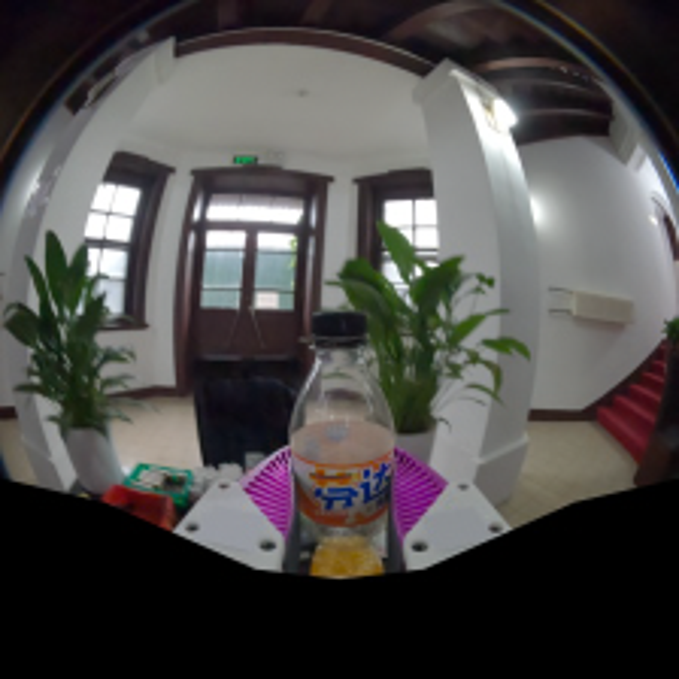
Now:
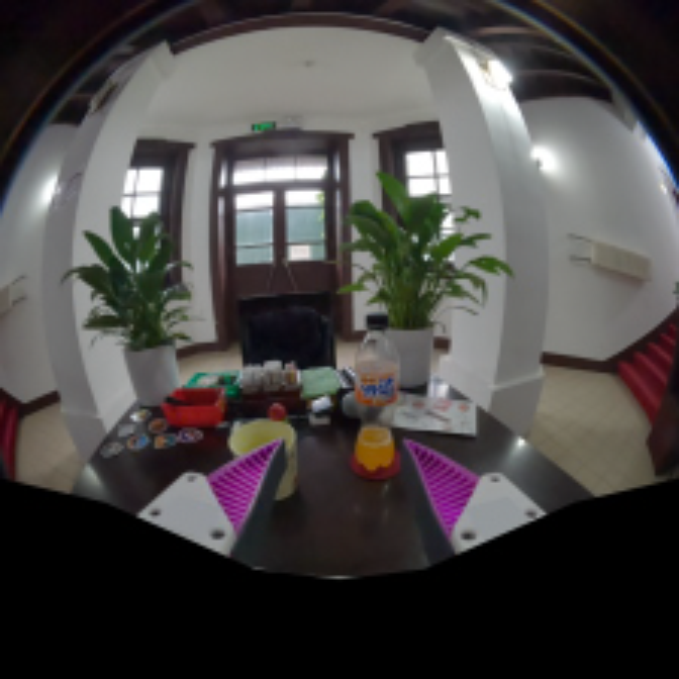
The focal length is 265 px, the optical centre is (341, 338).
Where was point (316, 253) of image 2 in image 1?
[284, 302]
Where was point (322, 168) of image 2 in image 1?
[298, 211]
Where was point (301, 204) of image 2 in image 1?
[273, 248]
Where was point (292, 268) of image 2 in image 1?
[258, 316]
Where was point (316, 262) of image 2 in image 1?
[283, 312]
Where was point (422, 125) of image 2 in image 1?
[408, 172]
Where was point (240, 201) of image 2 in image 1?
[212, 238]
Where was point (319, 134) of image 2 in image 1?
[299, 175]
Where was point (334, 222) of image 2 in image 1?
[305, 271]
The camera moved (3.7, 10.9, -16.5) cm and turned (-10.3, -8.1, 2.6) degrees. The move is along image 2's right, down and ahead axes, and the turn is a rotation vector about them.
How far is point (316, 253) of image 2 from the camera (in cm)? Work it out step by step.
Same point in image 1: (284, 302)
Lens distortion: small
Without the rotation = (284, 302) rotated by (10.3, 8.1, -2.6) degrees = (318, 255)
Disparity in x = 318 - 316 = 2 px, too small to triangulate
Estimated depth ≈ 371.4 cm
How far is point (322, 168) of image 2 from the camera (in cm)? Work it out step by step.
Same point in image 1: (298, 211)
Lens distortion: too large to triangulate
Estimated depth ≈ 340.1 cm
